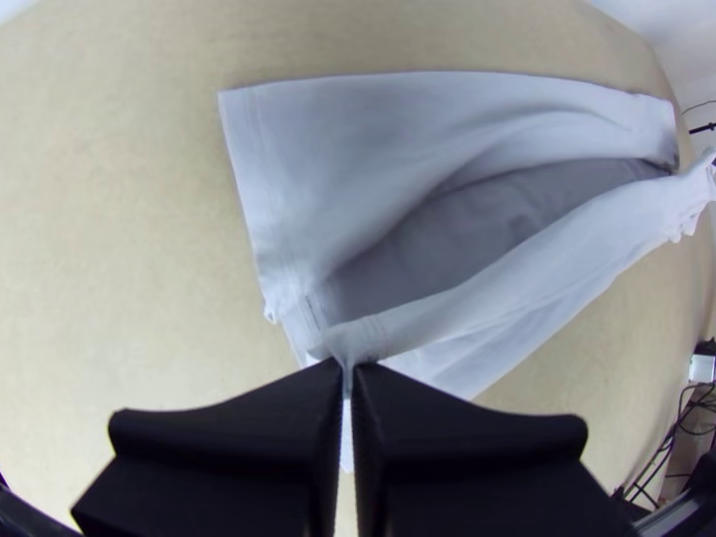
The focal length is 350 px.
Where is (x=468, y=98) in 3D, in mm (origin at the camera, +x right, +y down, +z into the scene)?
(82, -124, 221)

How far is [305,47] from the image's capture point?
0.195m

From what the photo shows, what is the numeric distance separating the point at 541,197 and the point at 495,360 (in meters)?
0.129

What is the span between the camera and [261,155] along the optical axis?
0.597 ft

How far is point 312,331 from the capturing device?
186mm

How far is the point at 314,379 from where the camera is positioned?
8.0 centimetres

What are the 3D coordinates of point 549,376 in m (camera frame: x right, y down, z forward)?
(0.162, 0.090, 0.247)

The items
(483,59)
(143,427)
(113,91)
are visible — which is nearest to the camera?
(143,427)

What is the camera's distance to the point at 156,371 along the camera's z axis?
16.1 cm

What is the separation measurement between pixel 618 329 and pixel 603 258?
93mm

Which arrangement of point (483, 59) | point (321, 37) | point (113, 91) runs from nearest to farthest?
point (113, 91), point (321, 37), point (483, 59)

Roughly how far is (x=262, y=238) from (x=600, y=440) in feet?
1.312

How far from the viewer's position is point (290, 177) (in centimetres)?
18.4

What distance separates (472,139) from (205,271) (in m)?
0.190

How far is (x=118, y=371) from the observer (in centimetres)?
15.3

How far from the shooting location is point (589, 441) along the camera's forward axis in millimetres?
271

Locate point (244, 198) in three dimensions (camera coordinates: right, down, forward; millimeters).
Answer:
(-62, -39, 180)

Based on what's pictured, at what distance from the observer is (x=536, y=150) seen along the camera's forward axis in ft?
0.783

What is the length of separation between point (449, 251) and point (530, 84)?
0.190 metres

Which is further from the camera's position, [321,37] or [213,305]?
[321,37]

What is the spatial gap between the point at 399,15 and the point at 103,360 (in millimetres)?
320

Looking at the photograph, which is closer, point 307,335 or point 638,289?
point 307,335

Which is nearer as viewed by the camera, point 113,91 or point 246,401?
point 246,401
